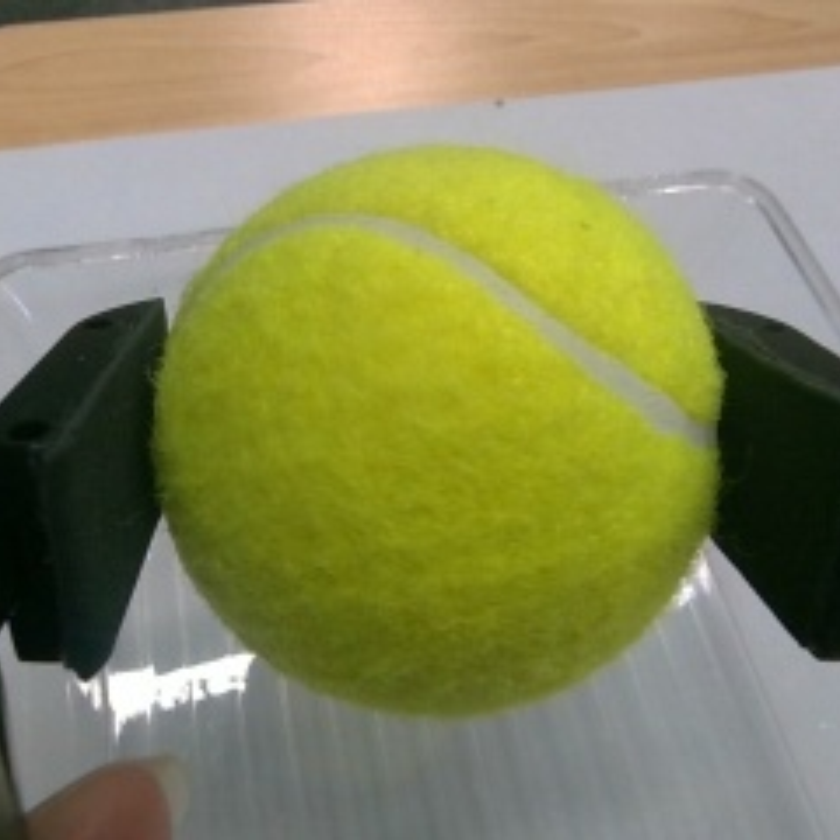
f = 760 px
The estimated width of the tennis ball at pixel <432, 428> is 6.6 centimetres.
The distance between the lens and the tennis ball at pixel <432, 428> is 7.8 centimetres.
